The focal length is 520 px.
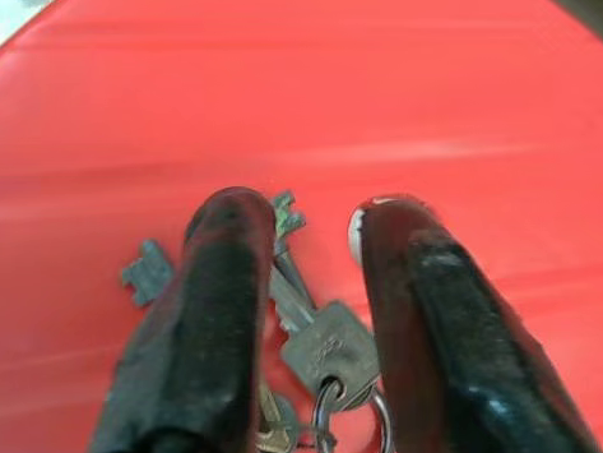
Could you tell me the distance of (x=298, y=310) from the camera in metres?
0.141

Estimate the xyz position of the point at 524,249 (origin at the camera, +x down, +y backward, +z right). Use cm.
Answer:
(0.7, -17.2, 7.3)

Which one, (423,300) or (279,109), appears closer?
(423,300)

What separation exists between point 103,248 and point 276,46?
8.0 cm

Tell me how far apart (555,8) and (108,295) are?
187mm

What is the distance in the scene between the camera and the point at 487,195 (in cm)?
17.3

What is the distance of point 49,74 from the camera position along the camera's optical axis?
0.136 metres

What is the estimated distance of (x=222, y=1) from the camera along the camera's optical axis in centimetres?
15.4

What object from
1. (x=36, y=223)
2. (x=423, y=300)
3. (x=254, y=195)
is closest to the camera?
(x=423, y=300)

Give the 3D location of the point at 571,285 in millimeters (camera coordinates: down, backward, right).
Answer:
(19, -173, 89)

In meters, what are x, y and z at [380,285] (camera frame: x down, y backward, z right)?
(0.009, -0.080, 0.012)

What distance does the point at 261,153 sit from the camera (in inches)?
6.01

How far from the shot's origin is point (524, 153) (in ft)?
0.588

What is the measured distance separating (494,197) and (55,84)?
0.460 ft

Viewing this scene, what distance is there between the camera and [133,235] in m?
0.138

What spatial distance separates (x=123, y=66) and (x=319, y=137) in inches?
2.43

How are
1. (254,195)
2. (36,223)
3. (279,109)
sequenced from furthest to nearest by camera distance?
(279,109), (36,223), (254,195)

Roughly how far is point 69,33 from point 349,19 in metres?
0.087

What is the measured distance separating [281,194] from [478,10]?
0.334 ft

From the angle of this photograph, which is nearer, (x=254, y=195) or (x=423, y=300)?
(x=423, y=300)

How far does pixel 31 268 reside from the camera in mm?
129

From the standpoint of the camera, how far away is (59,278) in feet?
0.429

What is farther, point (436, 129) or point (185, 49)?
point (436, 129)
